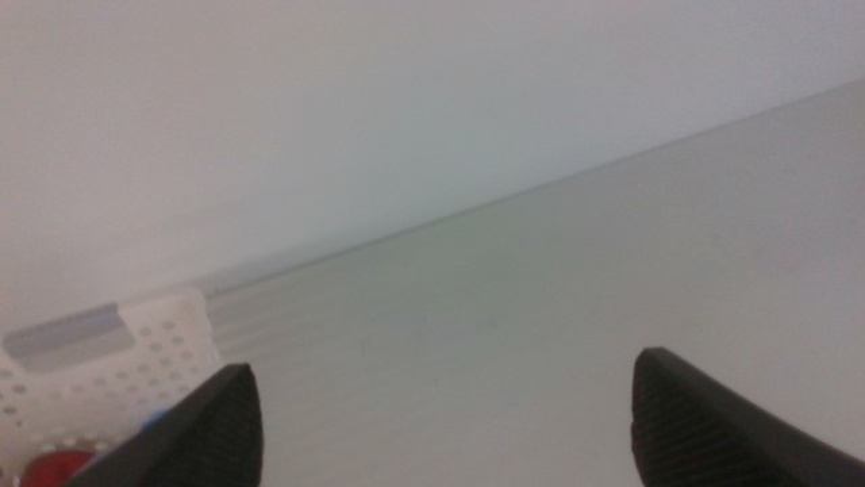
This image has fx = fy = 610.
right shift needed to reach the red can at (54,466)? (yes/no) no
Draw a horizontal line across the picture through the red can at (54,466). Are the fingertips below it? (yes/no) no
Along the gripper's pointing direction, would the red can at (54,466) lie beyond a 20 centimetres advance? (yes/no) yes
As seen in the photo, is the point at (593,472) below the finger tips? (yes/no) yes
